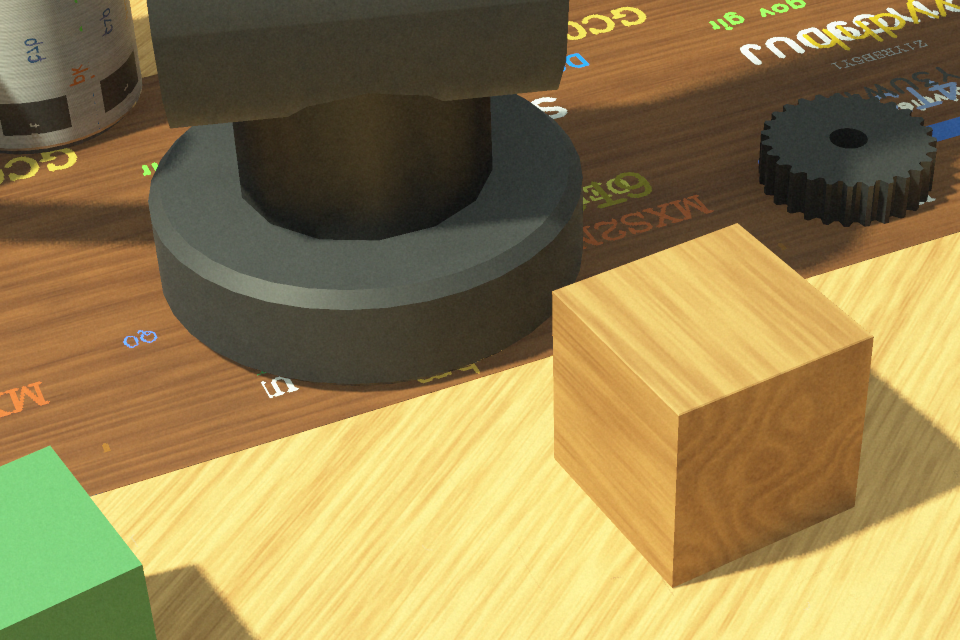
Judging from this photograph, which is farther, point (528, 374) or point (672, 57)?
point (672, 57)

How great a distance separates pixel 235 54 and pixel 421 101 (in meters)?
0.059

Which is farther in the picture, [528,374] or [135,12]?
[135,12]

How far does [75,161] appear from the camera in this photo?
0.680 meters

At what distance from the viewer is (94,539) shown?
0.457m

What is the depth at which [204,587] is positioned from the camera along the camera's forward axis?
0.515 m

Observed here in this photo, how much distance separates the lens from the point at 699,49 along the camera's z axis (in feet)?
2.385

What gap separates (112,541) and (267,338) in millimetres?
125

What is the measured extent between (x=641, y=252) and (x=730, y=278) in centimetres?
11.2

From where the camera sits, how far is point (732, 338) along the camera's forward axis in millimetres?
496

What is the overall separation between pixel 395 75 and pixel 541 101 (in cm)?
17.2

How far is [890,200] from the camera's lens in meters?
0.630

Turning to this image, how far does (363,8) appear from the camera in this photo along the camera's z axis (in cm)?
51.7

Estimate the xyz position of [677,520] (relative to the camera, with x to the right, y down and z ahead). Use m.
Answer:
(0.049, 0.050, 0.495)

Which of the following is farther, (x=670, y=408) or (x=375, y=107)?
(x=375, y=107)

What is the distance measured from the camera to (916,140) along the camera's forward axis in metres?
0.645

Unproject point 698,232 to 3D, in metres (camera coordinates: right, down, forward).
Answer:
(0.070, -0.028, 0.634)
